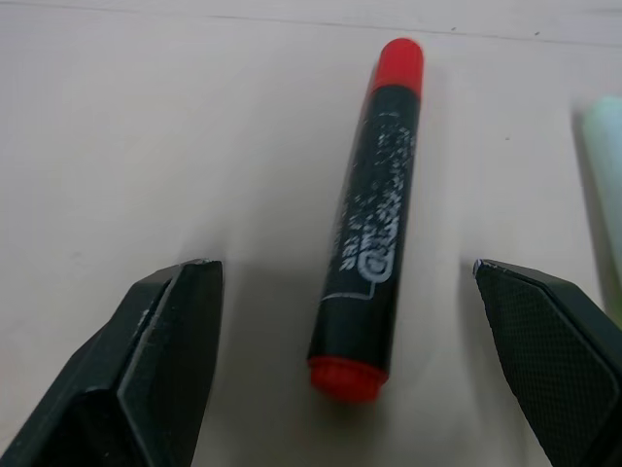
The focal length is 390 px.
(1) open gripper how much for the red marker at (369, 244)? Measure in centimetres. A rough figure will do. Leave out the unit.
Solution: 2
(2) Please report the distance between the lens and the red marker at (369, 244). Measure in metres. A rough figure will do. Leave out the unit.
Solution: 0.09
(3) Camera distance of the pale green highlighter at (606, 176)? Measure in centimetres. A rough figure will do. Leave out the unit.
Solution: 12
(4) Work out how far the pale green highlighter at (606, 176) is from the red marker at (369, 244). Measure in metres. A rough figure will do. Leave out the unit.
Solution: 0.09
